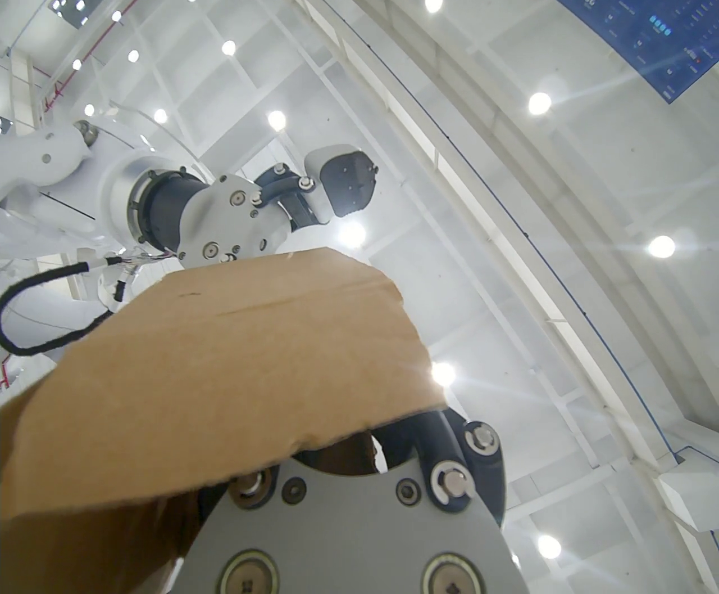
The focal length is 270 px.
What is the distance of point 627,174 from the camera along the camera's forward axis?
10.853 feet

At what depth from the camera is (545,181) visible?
4.007 meters

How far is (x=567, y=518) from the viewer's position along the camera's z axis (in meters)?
3.682

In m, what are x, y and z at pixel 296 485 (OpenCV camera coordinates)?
(-0.012, 0.042, 0.061)

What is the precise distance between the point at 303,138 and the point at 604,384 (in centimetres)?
688.4

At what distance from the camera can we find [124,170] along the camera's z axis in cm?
17.7

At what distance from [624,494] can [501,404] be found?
208.4 cm

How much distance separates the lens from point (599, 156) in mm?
3495

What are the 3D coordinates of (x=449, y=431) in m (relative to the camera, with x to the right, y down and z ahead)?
(0.027, 0.035, 0.072)

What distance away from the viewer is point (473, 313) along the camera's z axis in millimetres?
4682

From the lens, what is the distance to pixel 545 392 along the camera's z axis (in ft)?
13.413

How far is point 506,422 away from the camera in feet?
13.827

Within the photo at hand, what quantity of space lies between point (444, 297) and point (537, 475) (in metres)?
3.123

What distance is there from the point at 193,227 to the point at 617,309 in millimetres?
5239

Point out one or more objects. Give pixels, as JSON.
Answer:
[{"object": "carton panel", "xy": [224, 378]}]

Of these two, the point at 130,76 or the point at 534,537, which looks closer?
the point at 534,537

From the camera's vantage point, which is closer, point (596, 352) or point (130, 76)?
point (596, 352)

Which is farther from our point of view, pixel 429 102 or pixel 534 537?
pixel 429 102
